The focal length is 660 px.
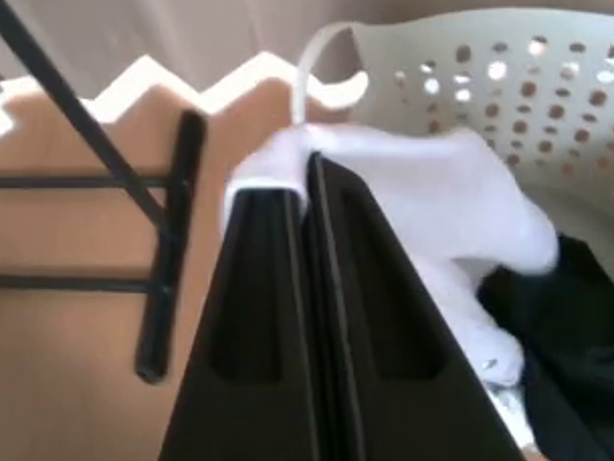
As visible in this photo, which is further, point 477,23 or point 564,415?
point 477,23

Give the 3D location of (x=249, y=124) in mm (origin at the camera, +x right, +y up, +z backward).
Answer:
(-90, 163, -1000)

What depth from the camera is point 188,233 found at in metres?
0.927

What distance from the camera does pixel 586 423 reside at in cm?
43.9

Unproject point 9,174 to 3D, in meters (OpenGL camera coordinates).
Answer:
(-0.484, 0.090, -1.023)

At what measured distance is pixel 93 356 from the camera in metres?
0.869

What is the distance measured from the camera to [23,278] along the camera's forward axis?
3.025ft

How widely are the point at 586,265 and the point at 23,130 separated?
0.866 m

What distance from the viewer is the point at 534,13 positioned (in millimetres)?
614

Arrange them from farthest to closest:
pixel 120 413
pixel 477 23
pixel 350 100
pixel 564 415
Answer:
pixel 350 100 → pixel 120 413 → pixel 477 23 → pixel 564 415

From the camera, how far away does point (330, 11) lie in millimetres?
843

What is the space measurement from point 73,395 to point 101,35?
1.700ft

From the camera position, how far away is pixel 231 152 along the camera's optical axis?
98.2 cm

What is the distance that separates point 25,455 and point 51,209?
14.12 inches

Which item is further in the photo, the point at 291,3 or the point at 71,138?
the point at 71,138

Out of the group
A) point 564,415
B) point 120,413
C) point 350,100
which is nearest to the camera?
point 564,415

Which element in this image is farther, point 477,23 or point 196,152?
point 196,152

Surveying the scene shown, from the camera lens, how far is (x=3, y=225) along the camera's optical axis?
97.9 cm

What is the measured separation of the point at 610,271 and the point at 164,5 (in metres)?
0.642

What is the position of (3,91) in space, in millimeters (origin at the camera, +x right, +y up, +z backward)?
(-510, 232, -1050)

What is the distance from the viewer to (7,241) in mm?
964

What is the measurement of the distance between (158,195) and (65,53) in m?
0.249

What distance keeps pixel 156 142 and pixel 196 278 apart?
0.245 metres
